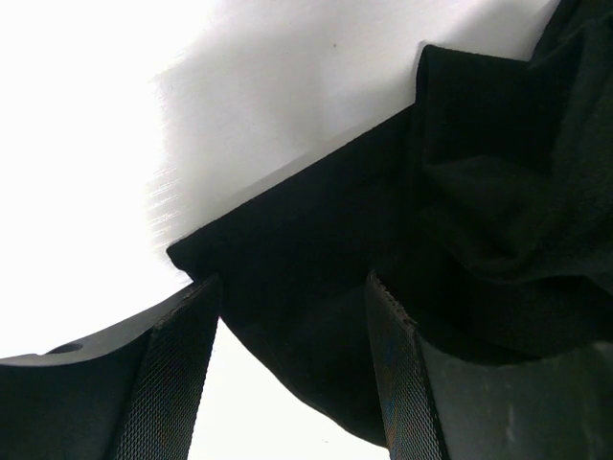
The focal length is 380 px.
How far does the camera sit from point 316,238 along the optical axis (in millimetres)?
147

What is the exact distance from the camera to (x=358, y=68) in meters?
0.123

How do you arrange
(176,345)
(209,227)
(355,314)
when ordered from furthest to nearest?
(355,314)
(209,227)
(176,345)

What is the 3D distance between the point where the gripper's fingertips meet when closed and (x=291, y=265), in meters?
0.004

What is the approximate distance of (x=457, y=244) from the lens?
14.2 centimetres

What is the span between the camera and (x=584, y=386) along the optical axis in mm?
34

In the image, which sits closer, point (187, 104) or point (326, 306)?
point (187, 104)

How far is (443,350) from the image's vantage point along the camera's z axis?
0.071 meters

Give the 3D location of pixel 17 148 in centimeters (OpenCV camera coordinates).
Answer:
(-9.2, -2.7, 11.8)

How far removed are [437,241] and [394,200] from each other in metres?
0.025

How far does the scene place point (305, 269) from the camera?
0.496 feet

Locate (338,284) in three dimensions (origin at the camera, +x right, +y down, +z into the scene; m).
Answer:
(0.013, 0.021, 0.156)

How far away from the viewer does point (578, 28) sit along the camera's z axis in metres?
0.117

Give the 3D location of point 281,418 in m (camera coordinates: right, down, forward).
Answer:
(-0.014, 0.102, 0.207)

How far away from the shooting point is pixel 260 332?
158mm

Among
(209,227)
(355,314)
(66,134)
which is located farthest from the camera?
(355,314)

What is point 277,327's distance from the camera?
6.26 inches

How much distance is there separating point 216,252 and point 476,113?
10.6 centimetres

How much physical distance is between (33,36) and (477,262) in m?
0.158

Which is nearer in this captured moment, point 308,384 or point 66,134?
point 66,134

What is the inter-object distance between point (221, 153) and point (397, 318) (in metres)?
0.080

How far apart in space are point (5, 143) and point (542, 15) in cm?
17.9

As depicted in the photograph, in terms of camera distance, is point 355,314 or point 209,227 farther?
point 355,314

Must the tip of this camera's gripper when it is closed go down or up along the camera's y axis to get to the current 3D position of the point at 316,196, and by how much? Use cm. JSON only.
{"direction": "up", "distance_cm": 3.0}

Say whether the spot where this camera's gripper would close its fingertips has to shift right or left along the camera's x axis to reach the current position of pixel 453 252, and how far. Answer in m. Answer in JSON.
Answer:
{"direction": "right", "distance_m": 0.062}

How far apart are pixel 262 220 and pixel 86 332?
9.1cm

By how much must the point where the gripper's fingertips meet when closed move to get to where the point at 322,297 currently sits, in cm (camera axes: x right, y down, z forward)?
(1.3, 1.0, 0.8)
